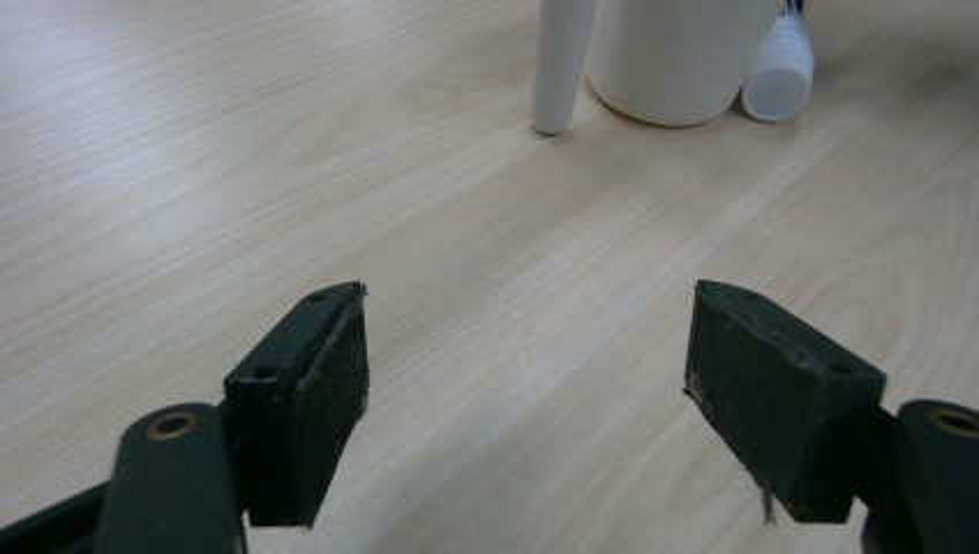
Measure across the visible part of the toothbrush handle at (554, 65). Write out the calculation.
True size: about 1.7 cm
Endpoints: (537, 64), (581, 69)
Size in the image = sqrt((581 - 537)^2 + (69 - 64)^2) = 44 px
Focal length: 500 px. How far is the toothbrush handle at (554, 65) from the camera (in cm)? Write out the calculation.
Depth = focal length * true size / size in the image = 500 * 1.7 / 44 = 19.3 cm
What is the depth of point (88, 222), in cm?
17.4
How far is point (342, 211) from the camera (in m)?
0.185
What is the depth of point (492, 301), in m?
0.165
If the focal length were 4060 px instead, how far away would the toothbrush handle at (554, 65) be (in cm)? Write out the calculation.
Depth = focal length * true size / size in the image = 4060 * 1.7 / 44 = 156.9 cm
